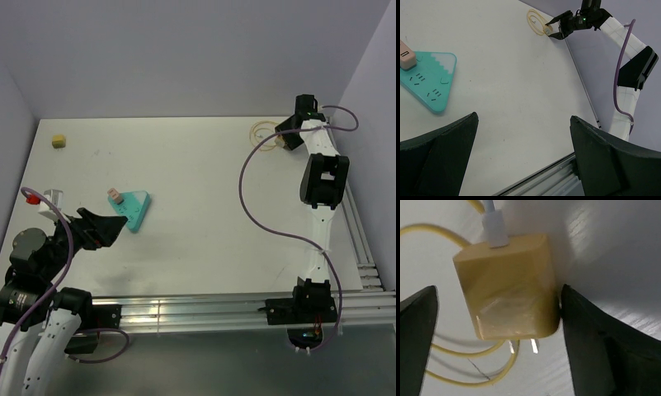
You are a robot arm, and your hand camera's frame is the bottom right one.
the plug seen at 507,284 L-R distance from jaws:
right: 0.005 meters
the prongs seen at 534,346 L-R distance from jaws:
right: 0.020 meters
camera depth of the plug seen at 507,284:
0.125 meters
